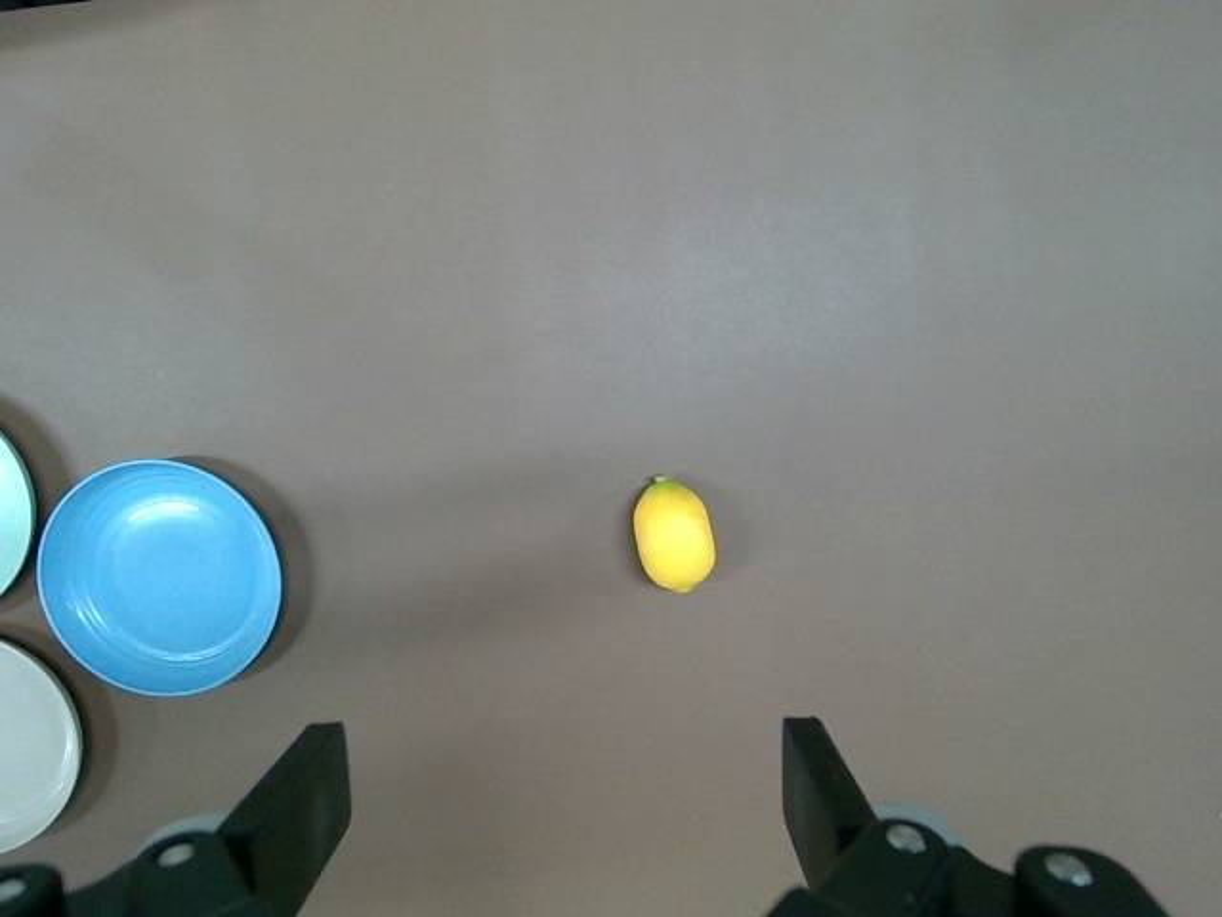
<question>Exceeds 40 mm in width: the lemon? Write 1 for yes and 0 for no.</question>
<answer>1</answer>
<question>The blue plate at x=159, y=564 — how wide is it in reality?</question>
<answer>approximately 191 mm</answer>
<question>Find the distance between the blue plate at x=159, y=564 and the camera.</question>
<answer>approximately 606 mm</answer>
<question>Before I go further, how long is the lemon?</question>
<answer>approximately 91 mm</answer>
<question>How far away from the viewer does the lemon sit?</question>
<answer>approximately 547 mm</answer>
